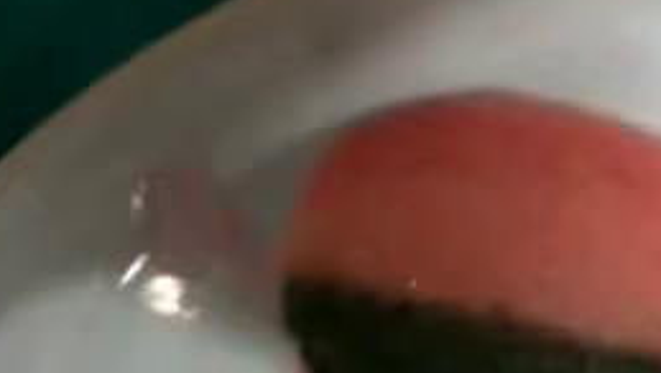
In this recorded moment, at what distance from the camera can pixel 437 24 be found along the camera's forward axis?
8.0 cm

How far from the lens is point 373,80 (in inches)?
3.32

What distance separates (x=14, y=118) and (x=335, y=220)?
34 millimetres

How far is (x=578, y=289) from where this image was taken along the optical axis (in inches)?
3.31

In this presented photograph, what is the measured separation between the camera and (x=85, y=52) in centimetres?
8.7

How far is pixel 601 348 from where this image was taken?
8.4 cm

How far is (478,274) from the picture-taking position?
0.085m

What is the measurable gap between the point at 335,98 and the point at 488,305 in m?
0.026

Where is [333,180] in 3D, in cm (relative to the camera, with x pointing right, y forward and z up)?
(0.1, 8.8, 0.1)

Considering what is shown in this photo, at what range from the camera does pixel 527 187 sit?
0.084 metres

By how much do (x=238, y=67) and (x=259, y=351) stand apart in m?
0.034

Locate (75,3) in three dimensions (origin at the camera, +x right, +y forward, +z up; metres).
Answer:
(-0.024, 0.085, 0.018)

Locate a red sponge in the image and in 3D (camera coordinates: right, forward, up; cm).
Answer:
(585,241), at (2.7, 8.4, -0.6)

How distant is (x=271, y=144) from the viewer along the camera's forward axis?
0.089 metres

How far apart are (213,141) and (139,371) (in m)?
0.031
